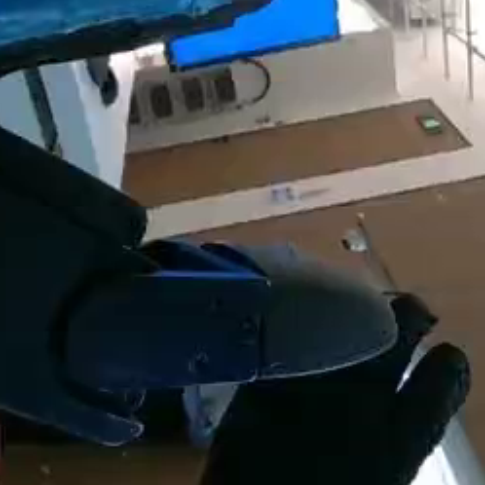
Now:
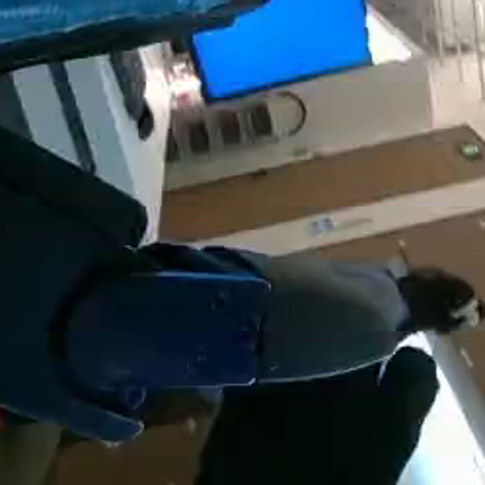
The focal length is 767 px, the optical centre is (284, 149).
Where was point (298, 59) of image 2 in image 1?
[268, 31]
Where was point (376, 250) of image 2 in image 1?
[336, 221]
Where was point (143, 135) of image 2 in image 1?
[107, 101]
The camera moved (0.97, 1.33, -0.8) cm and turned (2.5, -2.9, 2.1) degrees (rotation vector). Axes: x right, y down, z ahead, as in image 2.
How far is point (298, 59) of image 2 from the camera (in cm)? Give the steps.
Match in image 1: (268, 31)
Lens distortion: small
With the camera's turn undone = (268, 31) rotated by (-2.5, 2.9, -2.1) degrees = (303, 65)
Shift in y = 65 − 59 = 6 px, too small to triangulate
Depth by eye ≈ 150.0 cm
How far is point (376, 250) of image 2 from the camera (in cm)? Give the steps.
Match in image 1: (336, 221)
Lens distortion: small
With the camera's turn undone = (336, 221) rotated by (-2.5, 2.9, -2.1) degrees = (379, 253)
Shift in x = 379 − 376 = 3 px, too small to triangulate
Depth by eye ≈ 404.0 cm
